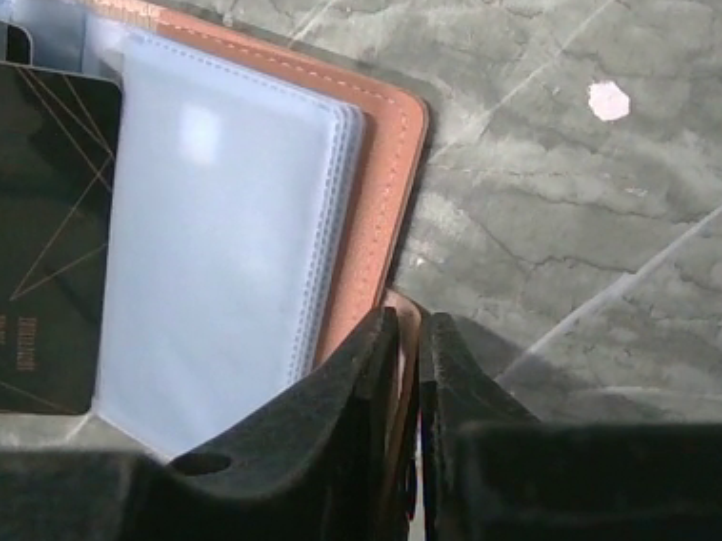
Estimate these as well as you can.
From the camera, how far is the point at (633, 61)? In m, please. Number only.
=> 0.123
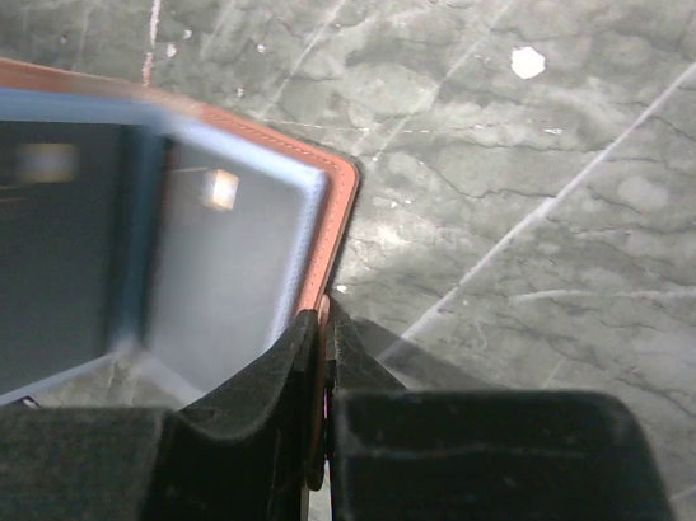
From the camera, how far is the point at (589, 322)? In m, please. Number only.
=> 0.124
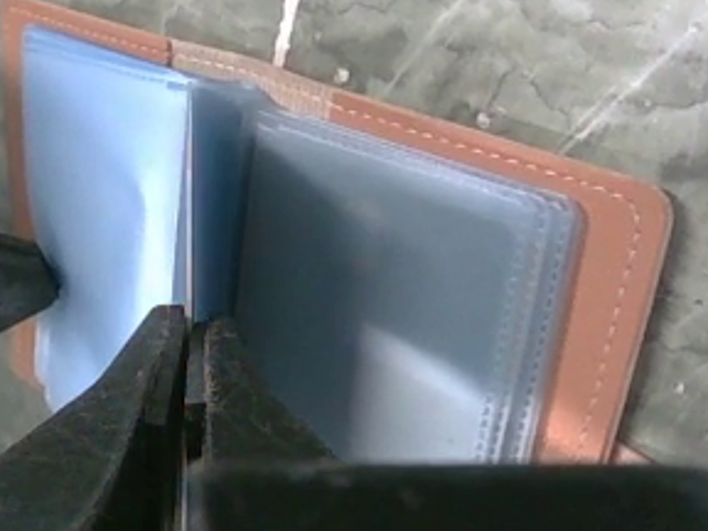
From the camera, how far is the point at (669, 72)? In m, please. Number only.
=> 0.135
